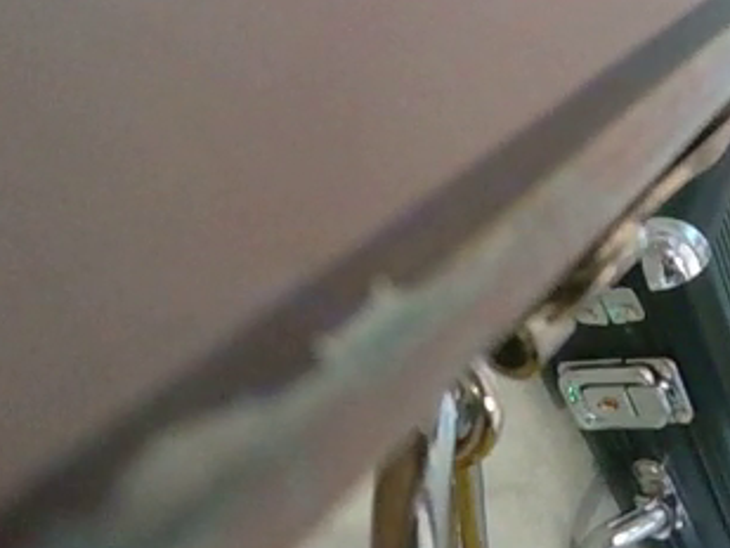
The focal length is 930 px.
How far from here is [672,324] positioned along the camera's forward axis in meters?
0.27

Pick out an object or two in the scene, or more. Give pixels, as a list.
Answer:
- pink tin (145,112)

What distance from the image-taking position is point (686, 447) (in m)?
0.29

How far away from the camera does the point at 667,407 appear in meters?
0.28

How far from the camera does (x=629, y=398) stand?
28.4 centimetres

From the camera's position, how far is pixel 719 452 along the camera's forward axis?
290 mm

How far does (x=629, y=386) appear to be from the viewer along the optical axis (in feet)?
0.92

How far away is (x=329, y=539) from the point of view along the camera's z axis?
22.8 cm

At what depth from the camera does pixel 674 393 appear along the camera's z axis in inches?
10.95
